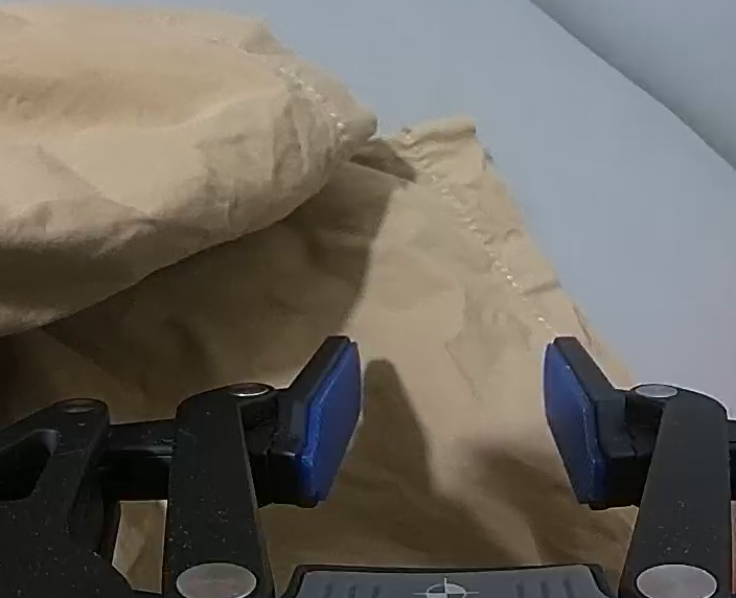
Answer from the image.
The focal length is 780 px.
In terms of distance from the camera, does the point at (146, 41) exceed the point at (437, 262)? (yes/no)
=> no
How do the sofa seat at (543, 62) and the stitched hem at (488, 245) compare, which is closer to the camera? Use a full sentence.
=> Of the two, the sofa seat at (543, 62) and the stitched hem at (488, 245), the one nearest the camera is the stitched hem.
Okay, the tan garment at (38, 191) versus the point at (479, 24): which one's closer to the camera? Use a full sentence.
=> Of the tan garment at (38, 191) and the point at (479, 24), the camera is closer to the tan garment at (38, 191).
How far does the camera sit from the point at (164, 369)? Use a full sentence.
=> The z-distance from the camera to the point at (164, 369) is 178 mm.
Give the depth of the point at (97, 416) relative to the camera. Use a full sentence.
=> The camera's distance to the point at (97, 416) comes out to 98 mm.
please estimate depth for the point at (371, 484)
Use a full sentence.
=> As far as I can tell, the point at (371, 484) is 175 mm from the camera.
